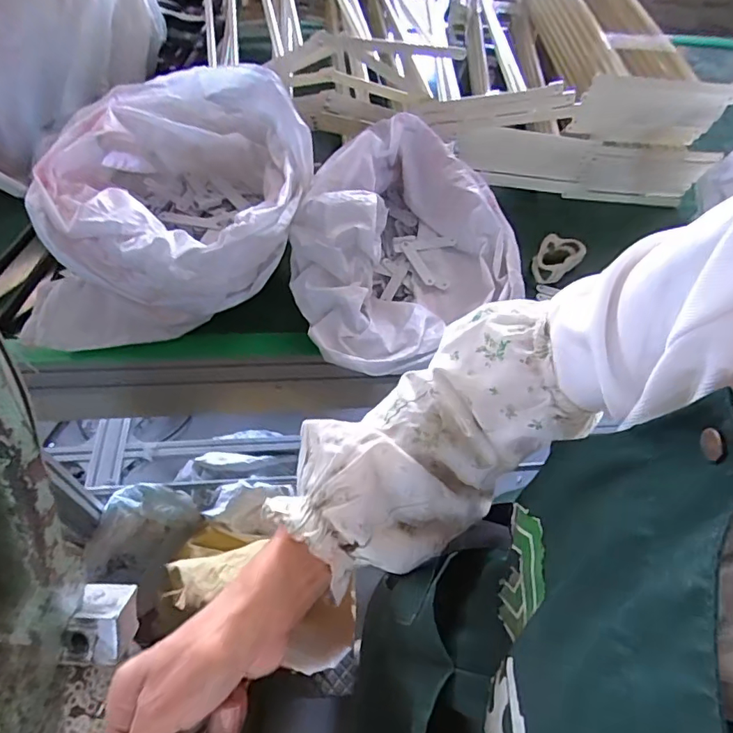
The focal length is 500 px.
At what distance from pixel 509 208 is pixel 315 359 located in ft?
1.795

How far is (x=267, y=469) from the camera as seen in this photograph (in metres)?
1.349

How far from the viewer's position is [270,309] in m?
0.840

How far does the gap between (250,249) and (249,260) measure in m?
0.024

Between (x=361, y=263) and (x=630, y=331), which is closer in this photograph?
(x=630, y=331)

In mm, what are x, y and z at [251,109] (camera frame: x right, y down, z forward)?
(-172, -386, 748)

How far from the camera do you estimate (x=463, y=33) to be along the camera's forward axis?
1.322m

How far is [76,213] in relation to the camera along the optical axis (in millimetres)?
554

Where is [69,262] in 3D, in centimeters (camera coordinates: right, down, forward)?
(-35.7, -12.5, 59.9)

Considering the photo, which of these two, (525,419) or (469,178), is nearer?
(525,419)

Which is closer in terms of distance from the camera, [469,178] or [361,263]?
[361,263]

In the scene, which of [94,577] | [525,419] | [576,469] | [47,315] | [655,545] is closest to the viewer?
[655,545]

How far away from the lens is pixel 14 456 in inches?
5.72

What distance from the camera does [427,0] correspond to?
124.8 cm

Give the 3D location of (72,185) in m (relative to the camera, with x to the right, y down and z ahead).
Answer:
(-0.353, -0.217, 0.599)

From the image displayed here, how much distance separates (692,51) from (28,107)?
1547mm

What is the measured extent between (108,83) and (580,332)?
0.923 meters

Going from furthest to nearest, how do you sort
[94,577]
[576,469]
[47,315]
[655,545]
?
[94,577]
[47,315]
[576,469]
[655,545]

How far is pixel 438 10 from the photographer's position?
129.3cm

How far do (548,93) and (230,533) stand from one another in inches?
45.50

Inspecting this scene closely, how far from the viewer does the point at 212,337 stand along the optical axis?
69.0cm

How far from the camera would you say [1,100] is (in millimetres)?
794

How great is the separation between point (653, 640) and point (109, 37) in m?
1.056
